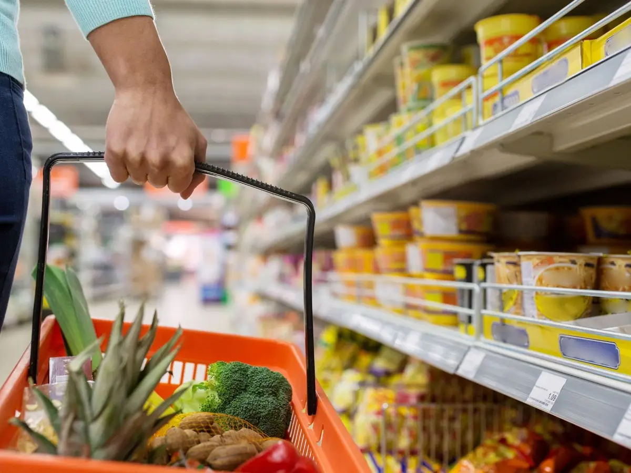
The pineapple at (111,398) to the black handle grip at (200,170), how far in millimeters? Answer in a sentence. The pineapple at (111,398) and the black handle grip at (200,170) sit about 330 millimetres from each other.
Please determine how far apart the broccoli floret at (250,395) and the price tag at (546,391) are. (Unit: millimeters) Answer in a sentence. The estimated distance from the price tag at (546,391) to the broccoli floret at (250,395) is 395 millimetres.
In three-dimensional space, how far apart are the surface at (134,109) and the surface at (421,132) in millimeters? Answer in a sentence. In the real scene, the surface at (134,109) and the surface at (421,132) are separated by 779 millimetres, point to point.
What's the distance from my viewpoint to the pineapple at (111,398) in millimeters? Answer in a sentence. Looking through the camera, the pineapple at (111,398) is about 937 millimetres away.
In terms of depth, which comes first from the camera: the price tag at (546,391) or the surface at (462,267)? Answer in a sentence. Of the price tag at (546,391) and the surface at (462,267), the lower depth value goes to the price tag at (546,391).
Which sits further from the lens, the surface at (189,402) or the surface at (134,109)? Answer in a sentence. Of the surface at (134,109) and the surface at (189,402), the one with the larger depth is the surface at (189,402).
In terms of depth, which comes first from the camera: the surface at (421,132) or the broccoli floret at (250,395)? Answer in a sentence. Looking at the surface at (421,132) and the broccoli floret at (250,395), the camera sits closer to the broccoli floret at (250,395).
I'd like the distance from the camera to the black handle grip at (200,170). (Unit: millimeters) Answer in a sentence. In this image, the depth of the black handle grip at (200,170) is roughly 1132 millimetres.
